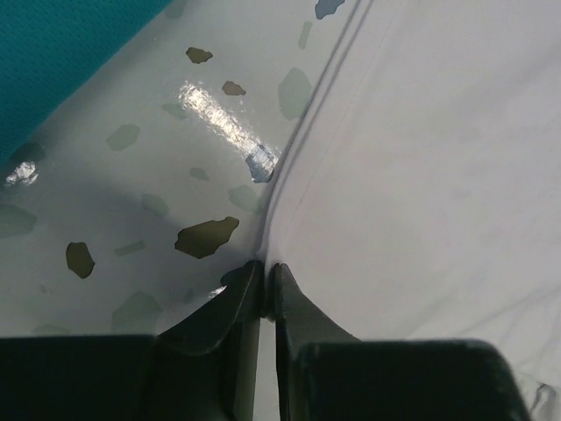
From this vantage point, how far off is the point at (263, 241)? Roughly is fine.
6 inches

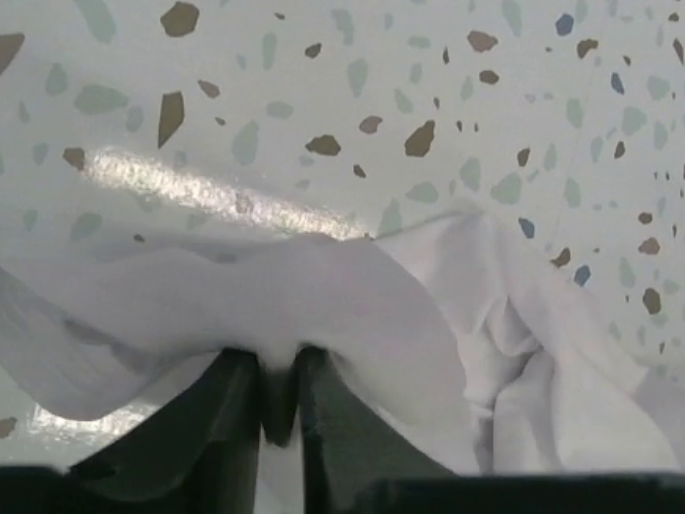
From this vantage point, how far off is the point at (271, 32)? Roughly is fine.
12 inches

